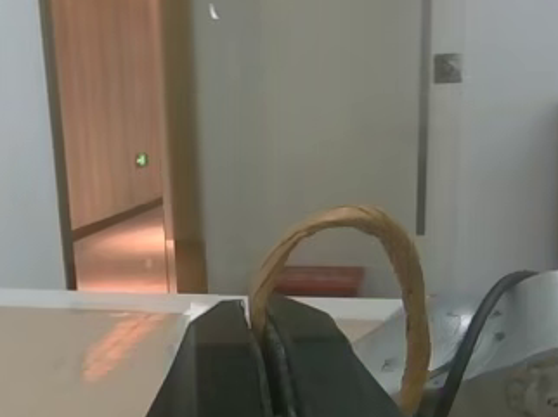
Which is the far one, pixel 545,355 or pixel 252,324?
pixel 545,355
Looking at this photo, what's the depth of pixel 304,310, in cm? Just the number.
8.6
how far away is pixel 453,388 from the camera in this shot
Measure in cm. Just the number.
27.4
